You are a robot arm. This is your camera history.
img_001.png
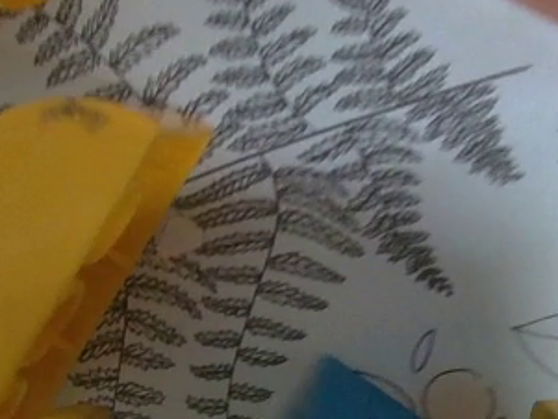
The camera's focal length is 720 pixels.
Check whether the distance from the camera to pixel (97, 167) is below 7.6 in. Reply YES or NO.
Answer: YES.
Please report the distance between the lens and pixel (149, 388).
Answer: 4.5 in.
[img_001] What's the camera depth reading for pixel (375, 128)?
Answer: 4.2 in.
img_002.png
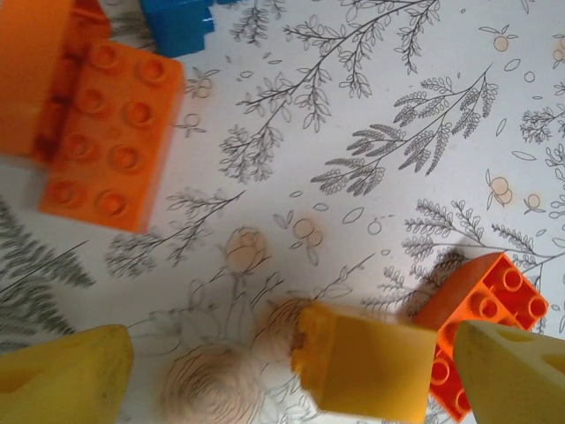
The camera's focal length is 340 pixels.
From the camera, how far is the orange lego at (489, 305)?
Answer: 5.4 in.
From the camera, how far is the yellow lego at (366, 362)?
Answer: 4.5 in.
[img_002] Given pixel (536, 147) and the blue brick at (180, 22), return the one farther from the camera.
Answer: Pixel (536, 147).
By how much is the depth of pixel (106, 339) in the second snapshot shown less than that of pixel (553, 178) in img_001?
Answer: 0.8 in.
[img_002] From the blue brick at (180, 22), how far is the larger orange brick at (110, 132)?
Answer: 1.8 in.
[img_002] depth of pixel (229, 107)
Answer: 5.7 in.
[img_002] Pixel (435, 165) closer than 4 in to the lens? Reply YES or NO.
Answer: NO.
